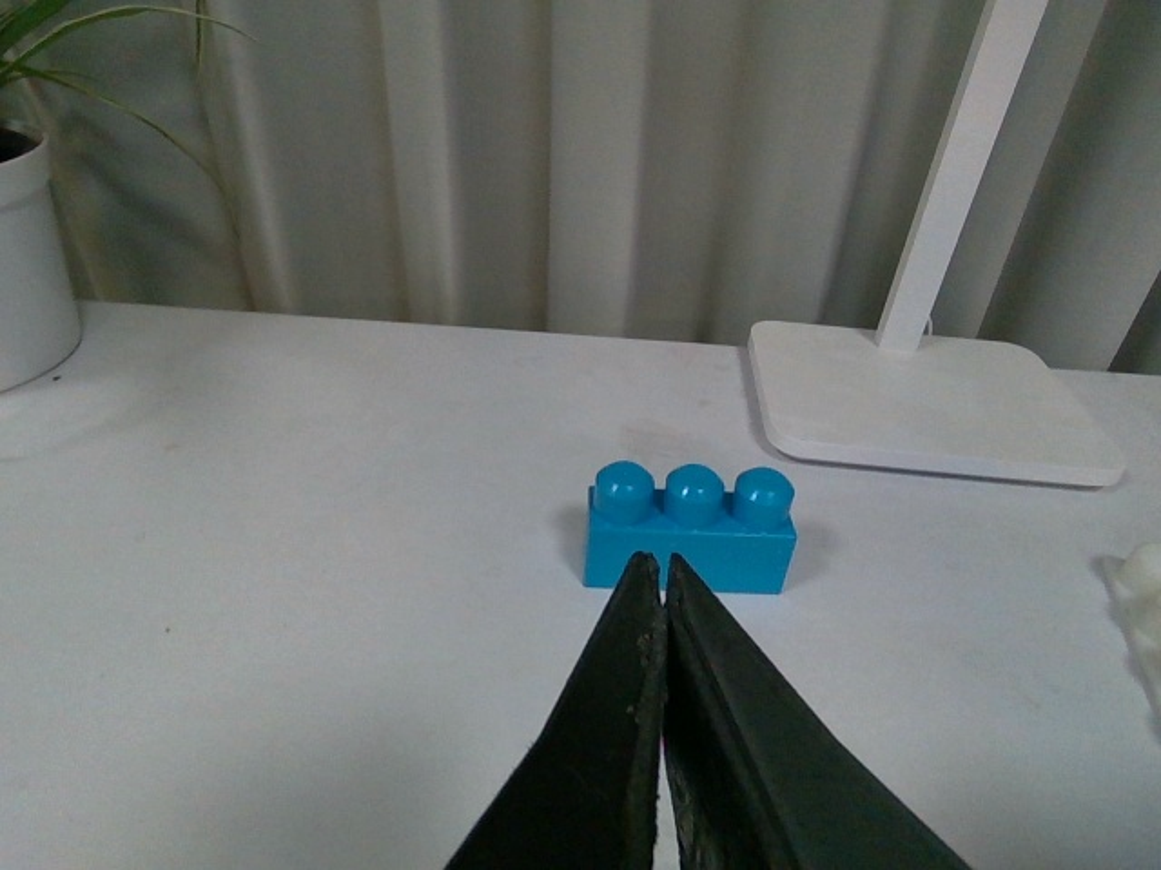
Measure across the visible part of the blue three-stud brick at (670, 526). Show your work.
True size ≈ 9.7 cm
Edge pixels: (588, 523), (795, 532)
Size in the image = √((795 - 588)² + (532 - 523)²) = 207 px
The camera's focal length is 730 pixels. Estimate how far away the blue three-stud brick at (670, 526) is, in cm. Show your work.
Depth = focal length × true size / size in the image = 730 × 9.7 / 207 = 34.2 cm
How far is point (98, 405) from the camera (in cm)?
47.4
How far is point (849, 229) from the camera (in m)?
0.598
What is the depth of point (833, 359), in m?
0.535
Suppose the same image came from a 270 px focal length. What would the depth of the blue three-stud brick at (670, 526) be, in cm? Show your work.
Depth = focal length × true size / size in the image = 270 × 9.7 / 207 = 12.7 cm
